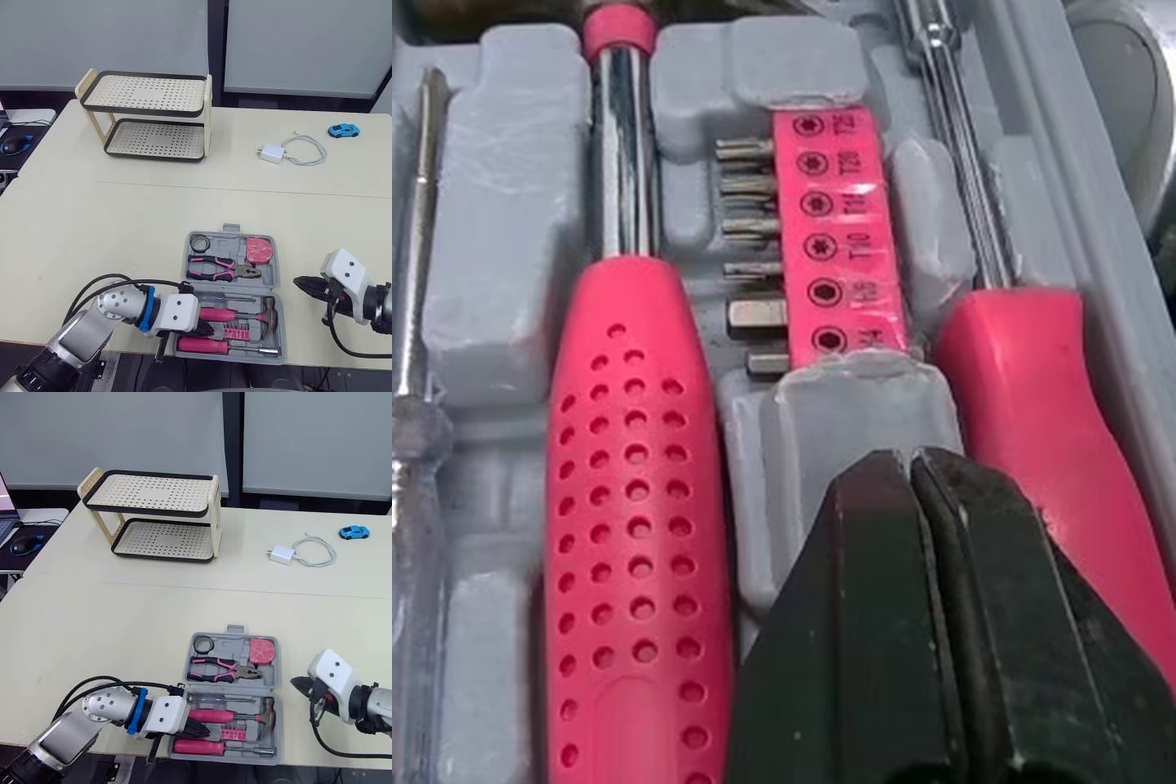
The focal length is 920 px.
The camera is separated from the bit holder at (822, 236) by 12 centimetres.
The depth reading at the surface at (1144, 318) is 12 centimetres.
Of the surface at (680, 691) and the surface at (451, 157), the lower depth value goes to the surface at (680, 691).
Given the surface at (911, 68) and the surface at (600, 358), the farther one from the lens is the surface at (911, 68).
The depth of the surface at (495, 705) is 10 centimetres.
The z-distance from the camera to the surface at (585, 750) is 9 centimetres.
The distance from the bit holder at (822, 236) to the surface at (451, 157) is 5 centimetres.
